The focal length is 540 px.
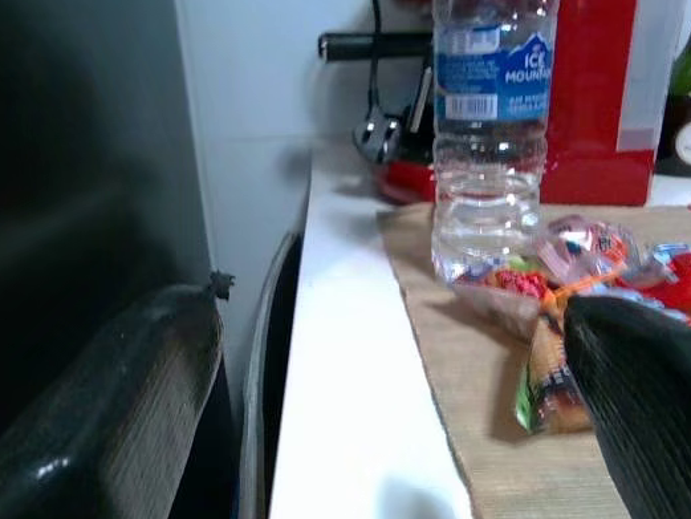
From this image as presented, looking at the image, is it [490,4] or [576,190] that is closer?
[490,4]

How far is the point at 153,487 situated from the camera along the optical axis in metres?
0.07

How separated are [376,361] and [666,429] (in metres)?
0.19

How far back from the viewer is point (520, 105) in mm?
275

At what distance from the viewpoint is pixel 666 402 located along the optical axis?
68 mm

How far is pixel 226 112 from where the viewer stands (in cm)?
64.9

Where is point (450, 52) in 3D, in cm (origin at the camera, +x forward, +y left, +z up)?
(27.6, -5.4, 10.6)

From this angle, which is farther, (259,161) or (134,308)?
(259,161)

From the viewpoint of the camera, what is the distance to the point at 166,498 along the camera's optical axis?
75 mm

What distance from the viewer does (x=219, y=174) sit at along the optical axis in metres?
0.68

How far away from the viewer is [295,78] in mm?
640

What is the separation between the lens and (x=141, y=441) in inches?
2.59

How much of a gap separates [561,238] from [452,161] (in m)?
0.07

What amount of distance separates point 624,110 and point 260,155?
403 mm

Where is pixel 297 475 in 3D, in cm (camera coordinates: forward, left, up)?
(18.5, 1.6, -7.4)

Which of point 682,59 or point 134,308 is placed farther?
point 682,59

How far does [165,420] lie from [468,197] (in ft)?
0.83
